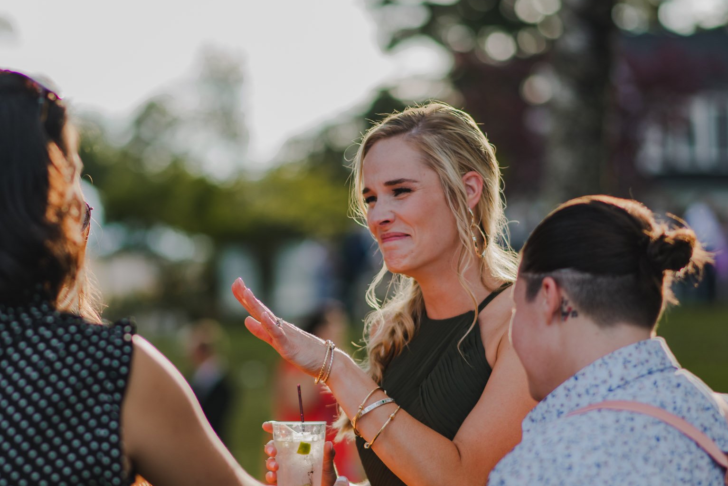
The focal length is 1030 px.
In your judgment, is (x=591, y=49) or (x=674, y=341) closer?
(x=591, y=49)

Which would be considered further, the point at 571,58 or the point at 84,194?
the point at 571,58

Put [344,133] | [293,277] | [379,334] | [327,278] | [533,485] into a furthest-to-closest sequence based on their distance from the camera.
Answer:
1. [344,133]
2. [293,277]
3. [327,278]
4. [379,334]
5. [533,485]

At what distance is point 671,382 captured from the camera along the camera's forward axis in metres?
1.95

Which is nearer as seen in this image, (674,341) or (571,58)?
(571,58)

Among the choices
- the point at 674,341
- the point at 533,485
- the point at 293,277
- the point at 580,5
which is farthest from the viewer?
the point at 293,277

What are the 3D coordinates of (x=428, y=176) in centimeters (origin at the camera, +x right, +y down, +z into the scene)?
(18, -19, 292)

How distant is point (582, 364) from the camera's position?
6.64 ft

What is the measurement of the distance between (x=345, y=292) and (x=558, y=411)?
18.5 m

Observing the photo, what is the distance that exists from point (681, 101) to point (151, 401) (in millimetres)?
26368

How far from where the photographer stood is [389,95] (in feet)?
65.7

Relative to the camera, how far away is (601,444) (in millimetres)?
1791

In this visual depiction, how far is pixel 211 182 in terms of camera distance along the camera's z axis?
30088 mm

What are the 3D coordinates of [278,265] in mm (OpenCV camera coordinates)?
(-2397, 636, 29079)

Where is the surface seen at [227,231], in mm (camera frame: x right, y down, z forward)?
(-3765, -320, 28371)

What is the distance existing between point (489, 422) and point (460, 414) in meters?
0.14

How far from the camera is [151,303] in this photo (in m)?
25.3

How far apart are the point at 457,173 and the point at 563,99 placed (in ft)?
15.7

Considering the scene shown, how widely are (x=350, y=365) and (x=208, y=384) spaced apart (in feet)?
25.8

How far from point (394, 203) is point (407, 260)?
165 millimetres

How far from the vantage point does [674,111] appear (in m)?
26.4

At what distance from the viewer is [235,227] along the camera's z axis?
2829 centimetres

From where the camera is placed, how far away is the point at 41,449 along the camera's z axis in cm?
164
